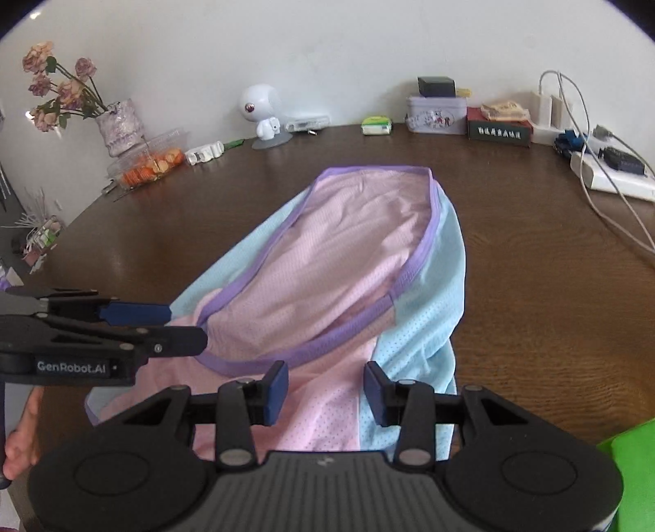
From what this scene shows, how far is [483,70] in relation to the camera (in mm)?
361

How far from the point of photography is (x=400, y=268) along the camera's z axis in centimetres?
21.5

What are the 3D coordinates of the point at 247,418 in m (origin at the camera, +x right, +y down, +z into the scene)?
(-0.020, 0.031, 0.071)

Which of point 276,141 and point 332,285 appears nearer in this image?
point 332,285

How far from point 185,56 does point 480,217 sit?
0.728m

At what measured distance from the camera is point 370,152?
0.405 metres

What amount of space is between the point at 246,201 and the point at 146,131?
64.3cm

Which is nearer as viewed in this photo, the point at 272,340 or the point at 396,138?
the point at 272,340

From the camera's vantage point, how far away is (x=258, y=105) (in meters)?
0.467

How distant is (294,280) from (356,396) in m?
0.125

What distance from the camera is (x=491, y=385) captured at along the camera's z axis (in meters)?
0.151

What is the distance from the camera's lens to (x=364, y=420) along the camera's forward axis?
0.135m

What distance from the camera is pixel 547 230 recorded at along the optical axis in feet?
0.737

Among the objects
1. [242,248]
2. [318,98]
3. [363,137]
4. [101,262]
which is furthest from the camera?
[318,98]

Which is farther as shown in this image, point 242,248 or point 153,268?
point 153,268

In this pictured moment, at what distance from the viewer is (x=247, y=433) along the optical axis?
0.211ft

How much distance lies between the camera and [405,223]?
25.8 centimetres

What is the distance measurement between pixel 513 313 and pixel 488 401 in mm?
130

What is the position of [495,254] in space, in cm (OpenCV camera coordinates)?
(13.7, -3.4, 21.8)

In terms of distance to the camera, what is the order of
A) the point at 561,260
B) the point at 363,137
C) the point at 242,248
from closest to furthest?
the point at 561,260 < the point at 242,248 < the point at 363,137

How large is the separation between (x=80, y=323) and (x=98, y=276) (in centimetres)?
31.6

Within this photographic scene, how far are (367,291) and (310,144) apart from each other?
389mm

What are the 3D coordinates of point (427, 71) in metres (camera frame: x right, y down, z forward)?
(0.178, -0.398, 0.405)
